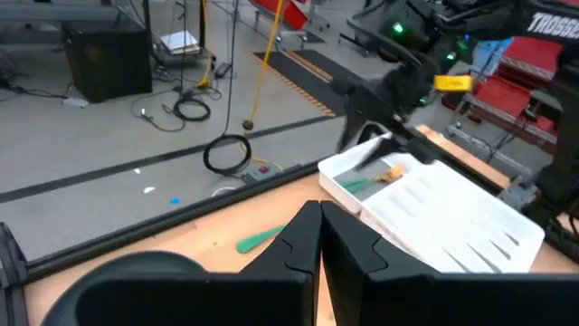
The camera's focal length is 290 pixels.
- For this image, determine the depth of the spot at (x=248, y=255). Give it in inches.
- 18.3 in
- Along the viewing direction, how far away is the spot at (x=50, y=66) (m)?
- 2.383 m
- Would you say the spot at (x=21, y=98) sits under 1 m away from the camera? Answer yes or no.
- no
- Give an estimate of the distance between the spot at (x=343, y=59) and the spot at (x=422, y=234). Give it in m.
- 3.740 m
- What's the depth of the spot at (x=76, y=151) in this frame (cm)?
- 173.6 cm
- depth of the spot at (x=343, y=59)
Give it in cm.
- 394.1 cm
